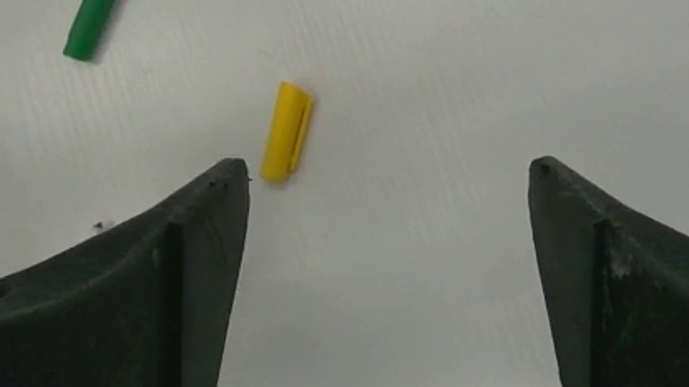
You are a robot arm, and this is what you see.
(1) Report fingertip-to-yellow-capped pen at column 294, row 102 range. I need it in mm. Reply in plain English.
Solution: roughly 132 mm
